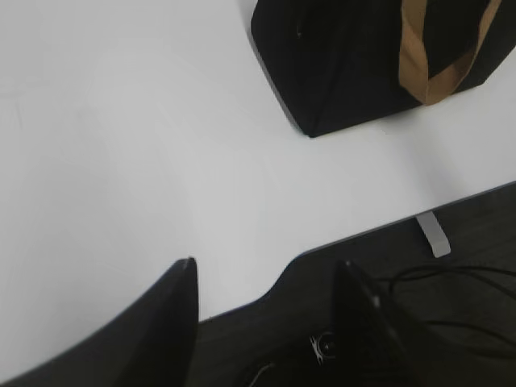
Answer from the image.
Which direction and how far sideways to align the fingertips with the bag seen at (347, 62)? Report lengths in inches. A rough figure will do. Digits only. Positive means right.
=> 3
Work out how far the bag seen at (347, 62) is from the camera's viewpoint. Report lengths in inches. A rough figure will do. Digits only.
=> 13
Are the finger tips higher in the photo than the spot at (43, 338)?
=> yes
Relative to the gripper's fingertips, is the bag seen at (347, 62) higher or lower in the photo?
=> higher
